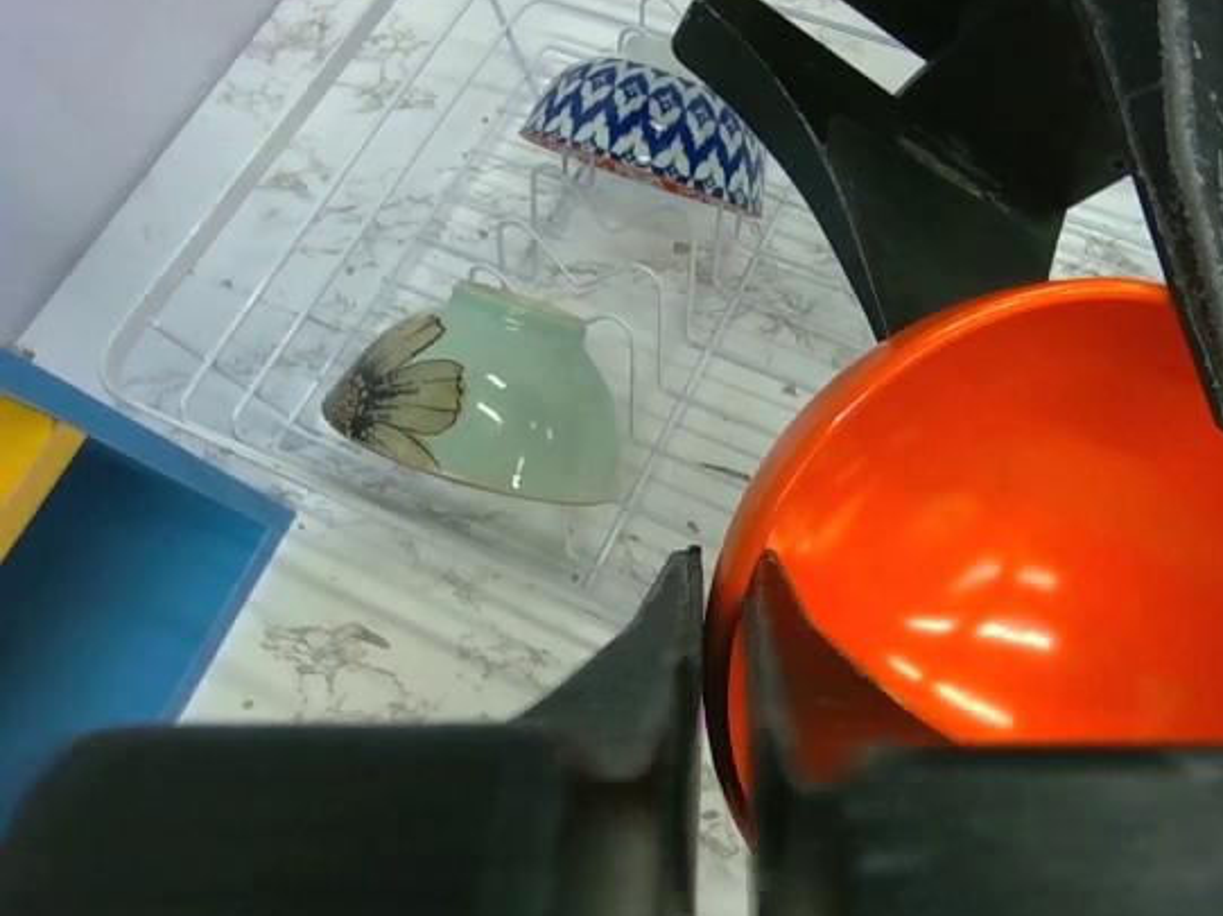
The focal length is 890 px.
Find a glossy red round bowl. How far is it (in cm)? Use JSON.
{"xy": [1011, 512], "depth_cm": 17.5}
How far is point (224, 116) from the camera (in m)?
0.526
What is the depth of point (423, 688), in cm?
40.1
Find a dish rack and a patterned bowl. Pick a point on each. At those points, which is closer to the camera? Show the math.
Dish rack: pixel (399, 191), depth ≈ 49.9 cm
Patterned bowl: pixel (620, 116), depth ≈ 35.6 cm
Comparison: 35.6 < 49.9
Answer: patterned bowl
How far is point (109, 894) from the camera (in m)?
0.031
